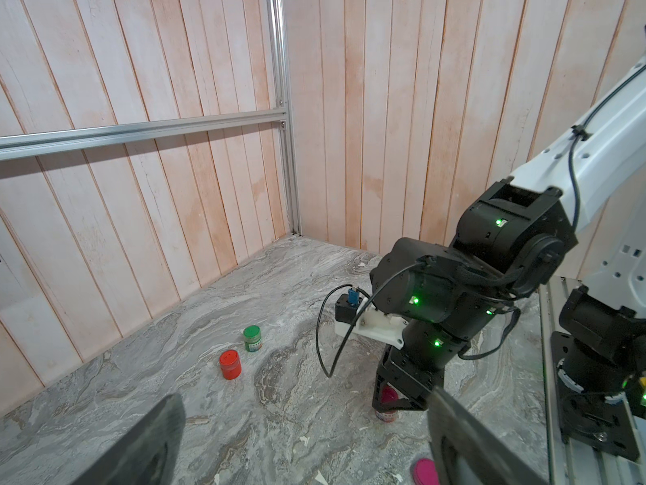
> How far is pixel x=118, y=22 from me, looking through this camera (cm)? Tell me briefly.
Pixel x=118, y=22 sits 47.8 centimeters from the camera.
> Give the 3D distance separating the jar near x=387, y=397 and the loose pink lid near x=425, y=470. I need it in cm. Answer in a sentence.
The segment joining the jar near x=387, y=397 and the loose pink lid near x=425, y=470 has a length of 7.9 centimeters.
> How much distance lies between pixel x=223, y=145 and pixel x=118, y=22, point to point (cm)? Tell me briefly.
The 3D distance between pixel x=223, y=145 and pixel x=118, y=22 comes to 28.2 centimeters.
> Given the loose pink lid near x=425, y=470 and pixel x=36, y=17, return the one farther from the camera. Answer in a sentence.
Between the loose pink lid near x=425, y=470 and pixel x=36, y=17, the greater distance from the camera belongs to pixel x=36, y=17.
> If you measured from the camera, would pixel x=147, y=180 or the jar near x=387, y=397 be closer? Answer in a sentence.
Checking pixel x=147, y=180 against the jar near x=387, y=397, the one with less depth is the jar near x=387, y=397.
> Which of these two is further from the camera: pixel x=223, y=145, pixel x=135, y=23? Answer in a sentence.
Between pixel x=135, y=23 and pixel x=223, y=145, the one that lies farther from the camera is pixel x=223, y=145.
